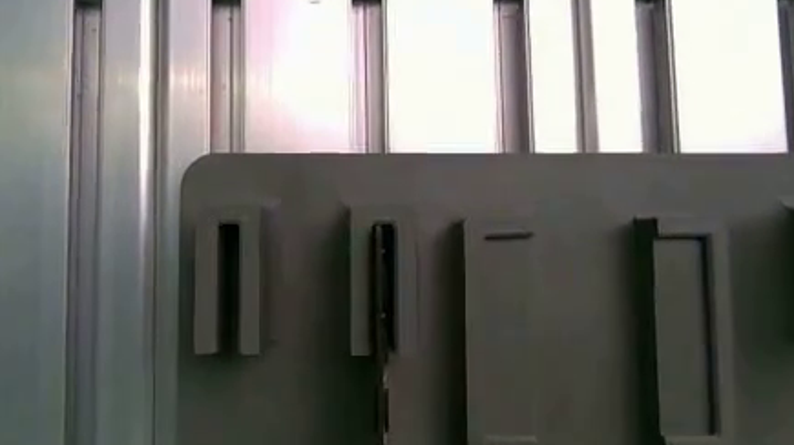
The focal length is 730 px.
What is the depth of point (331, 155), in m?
0.19
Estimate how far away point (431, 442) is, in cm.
18.7
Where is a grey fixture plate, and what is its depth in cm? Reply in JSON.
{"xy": [625, 365], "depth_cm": 18.7}
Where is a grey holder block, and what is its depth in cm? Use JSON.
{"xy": [689, 325], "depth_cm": 17.8}
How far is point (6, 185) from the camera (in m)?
0.20
